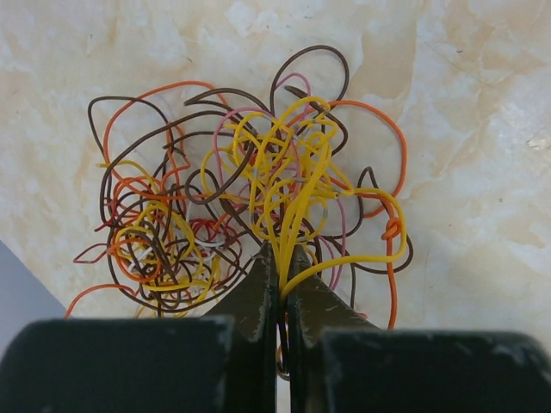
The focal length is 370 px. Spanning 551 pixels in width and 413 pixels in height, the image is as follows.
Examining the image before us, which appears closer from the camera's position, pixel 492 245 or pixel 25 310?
pixel 492 245

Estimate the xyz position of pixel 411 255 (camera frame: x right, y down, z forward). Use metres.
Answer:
(0.071, 0.025, 0.192)

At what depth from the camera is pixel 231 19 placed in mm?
197

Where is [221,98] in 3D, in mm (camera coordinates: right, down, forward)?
(-31, -62, 213)

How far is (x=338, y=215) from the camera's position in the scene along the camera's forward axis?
0.202m

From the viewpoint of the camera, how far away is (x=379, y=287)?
0.675 ft

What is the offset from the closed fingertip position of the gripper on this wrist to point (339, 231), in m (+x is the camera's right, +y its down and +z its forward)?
(0.032, -0.006, 0.055)

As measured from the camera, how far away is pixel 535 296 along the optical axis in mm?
173

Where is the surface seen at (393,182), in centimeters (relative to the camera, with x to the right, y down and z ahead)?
(5.9, -1.2, 18.6)

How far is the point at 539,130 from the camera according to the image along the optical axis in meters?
0.153

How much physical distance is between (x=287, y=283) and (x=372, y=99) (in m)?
0.114

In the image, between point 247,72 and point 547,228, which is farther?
point 247,72

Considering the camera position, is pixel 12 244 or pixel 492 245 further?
pixel 12 244

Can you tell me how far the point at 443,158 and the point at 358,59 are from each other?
2.44 inches

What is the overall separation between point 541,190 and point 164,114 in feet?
0.680

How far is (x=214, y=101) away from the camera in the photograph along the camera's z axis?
0.215 m

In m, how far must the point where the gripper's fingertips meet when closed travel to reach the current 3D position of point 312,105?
0.080

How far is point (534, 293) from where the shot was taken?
173 mm

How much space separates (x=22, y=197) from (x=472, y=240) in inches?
13.58

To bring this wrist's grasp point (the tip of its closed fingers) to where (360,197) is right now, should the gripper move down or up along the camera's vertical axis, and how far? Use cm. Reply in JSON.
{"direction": "up", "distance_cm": 2.4}

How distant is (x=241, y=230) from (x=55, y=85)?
17.4 centimetres

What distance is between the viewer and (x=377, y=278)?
204mm

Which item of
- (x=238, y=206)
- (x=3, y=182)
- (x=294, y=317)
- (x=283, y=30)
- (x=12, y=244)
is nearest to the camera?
(x=294, y=317)

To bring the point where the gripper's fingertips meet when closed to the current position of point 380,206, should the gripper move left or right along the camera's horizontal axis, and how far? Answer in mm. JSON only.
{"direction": "right", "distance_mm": 50}

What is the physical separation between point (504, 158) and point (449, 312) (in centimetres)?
8.4

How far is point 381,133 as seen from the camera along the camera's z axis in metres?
0.181

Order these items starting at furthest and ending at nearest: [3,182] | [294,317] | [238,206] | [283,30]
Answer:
[3,182] > [238,206] > [283,30] > [294,317]
